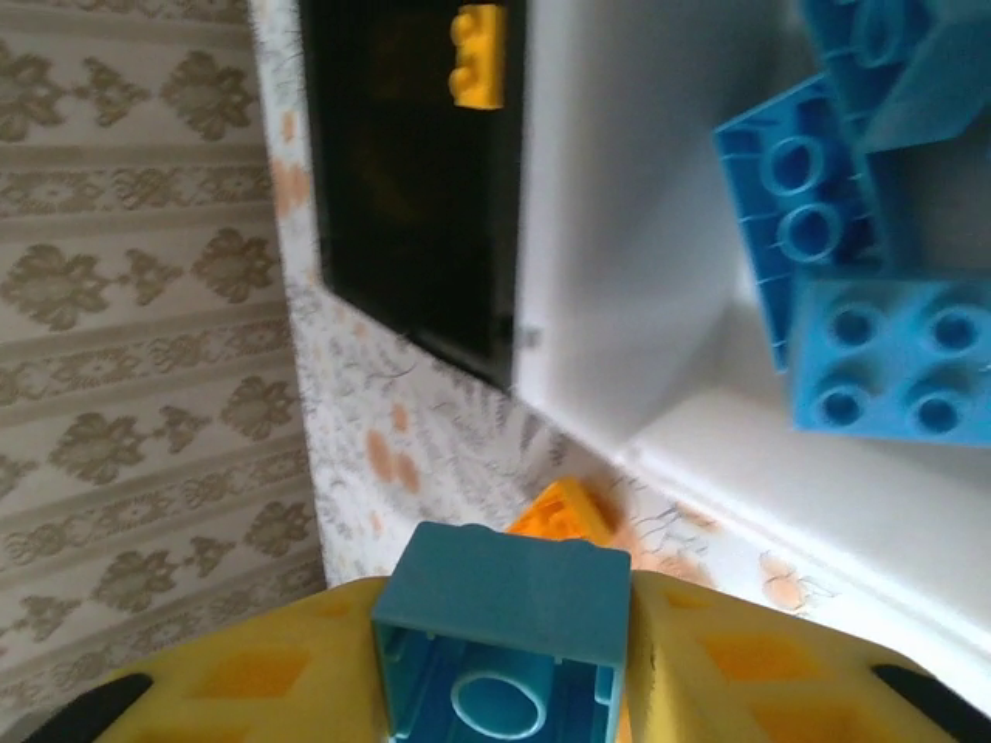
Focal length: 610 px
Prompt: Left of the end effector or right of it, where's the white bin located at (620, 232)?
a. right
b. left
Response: a

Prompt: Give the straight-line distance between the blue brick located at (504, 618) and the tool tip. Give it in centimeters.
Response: 1.6 cm

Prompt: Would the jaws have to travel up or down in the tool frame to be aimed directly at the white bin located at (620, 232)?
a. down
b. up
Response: b

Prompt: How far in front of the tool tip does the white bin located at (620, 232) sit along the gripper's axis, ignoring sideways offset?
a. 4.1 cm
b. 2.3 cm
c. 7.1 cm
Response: c

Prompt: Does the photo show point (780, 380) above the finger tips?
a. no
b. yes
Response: b

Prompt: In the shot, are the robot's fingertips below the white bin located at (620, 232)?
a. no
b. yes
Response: b

